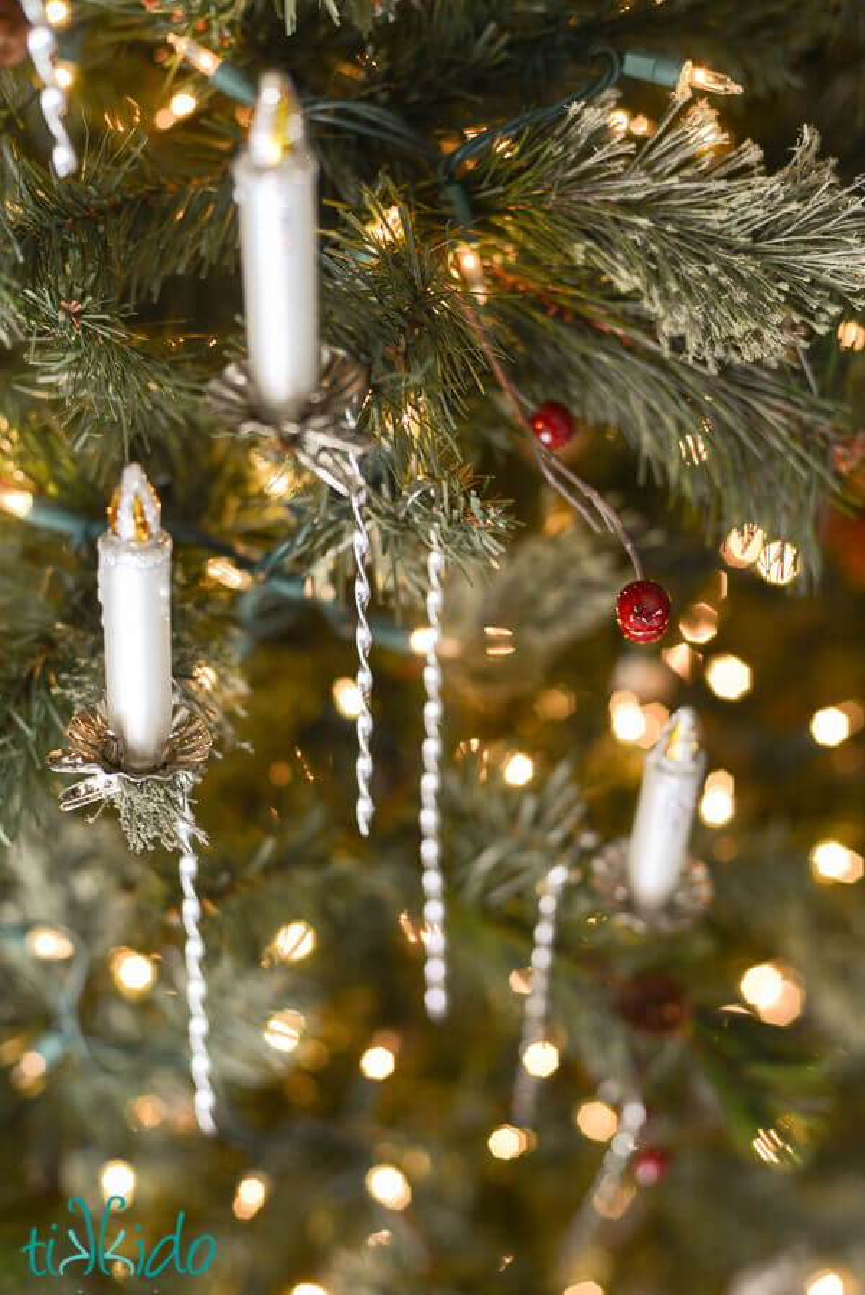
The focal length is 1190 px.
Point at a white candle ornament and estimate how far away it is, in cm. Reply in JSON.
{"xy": [280, 251], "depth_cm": 33.7}
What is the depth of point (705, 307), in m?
0.403
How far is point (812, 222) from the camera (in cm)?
39.7
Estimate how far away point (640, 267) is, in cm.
40.8
